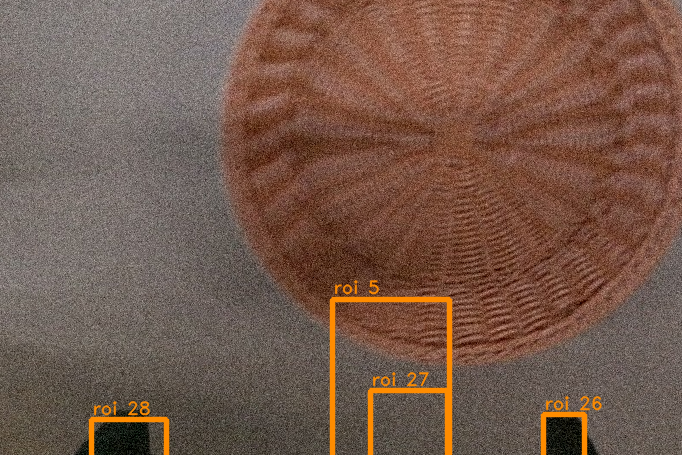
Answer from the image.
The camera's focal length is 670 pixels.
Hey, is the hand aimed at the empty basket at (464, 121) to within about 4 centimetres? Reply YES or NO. NO
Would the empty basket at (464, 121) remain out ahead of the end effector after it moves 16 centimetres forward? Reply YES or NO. YES
